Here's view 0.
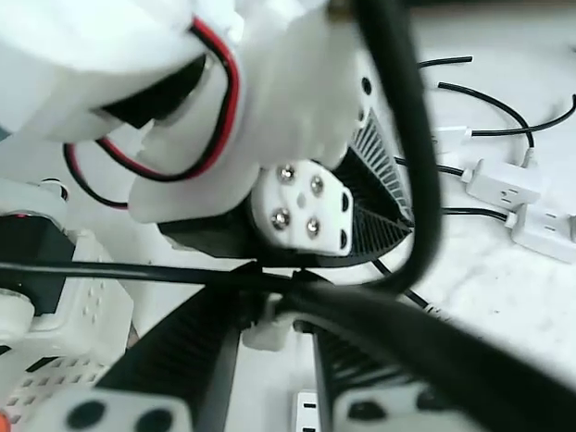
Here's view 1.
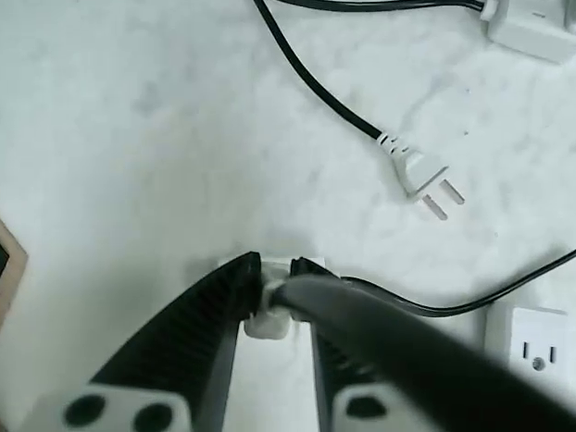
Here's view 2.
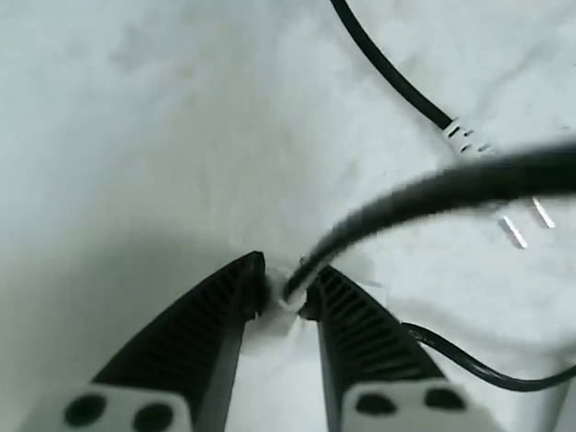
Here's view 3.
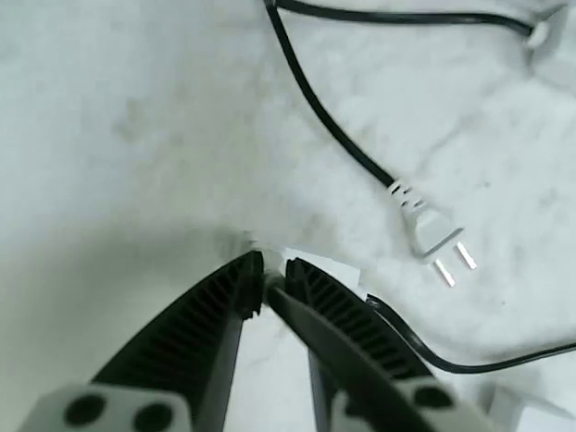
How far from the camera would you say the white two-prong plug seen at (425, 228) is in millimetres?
181
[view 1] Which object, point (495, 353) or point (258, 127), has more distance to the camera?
point (258, 127)
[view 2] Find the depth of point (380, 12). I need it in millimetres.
149
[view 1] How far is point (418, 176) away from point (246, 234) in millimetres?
89
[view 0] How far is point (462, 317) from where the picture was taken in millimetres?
275
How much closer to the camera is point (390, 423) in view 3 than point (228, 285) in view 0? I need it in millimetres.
49
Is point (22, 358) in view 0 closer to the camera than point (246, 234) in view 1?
No.
